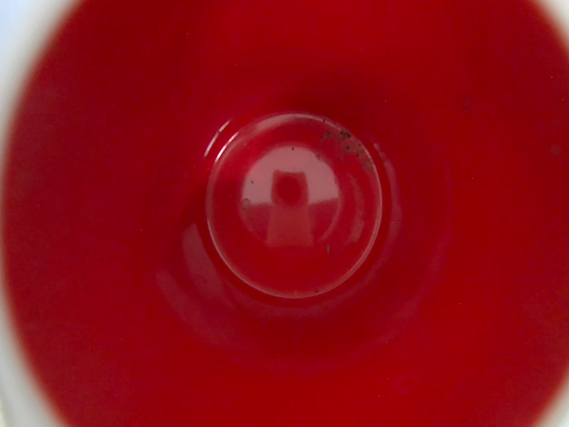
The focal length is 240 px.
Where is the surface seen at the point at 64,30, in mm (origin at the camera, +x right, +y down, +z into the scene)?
(-52, -41, 57)

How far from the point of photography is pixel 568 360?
0.172ft

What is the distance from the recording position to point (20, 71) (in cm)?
5.5

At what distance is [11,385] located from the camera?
50 millimetres

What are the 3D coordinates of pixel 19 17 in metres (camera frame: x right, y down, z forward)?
(-0.060, -0.042, 0.055)

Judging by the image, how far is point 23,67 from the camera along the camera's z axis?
55 millimetres

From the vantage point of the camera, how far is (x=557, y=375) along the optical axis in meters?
0.053

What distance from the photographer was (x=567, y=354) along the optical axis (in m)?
0.053

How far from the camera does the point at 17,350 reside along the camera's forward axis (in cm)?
5.2

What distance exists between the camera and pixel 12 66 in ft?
0.178

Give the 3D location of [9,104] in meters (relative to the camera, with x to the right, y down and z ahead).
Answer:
(-0.061, -0.023, 0.054)

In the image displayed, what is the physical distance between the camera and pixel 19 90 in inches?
2.18
